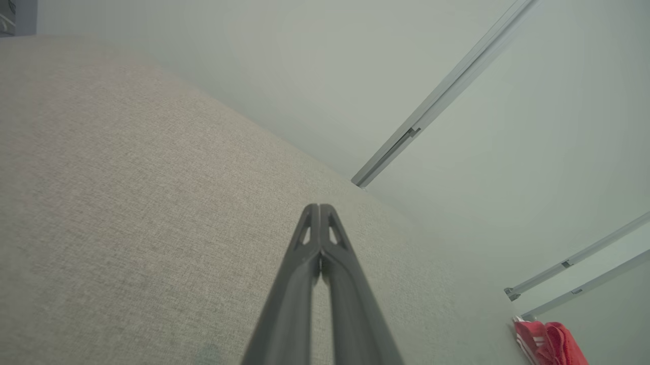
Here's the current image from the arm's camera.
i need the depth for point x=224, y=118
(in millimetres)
397
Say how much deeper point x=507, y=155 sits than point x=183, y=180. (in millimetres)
579
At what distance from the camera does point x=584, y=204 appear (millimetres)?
929
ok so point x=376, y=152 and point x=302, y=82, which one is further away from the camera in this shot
point x=376, y=152
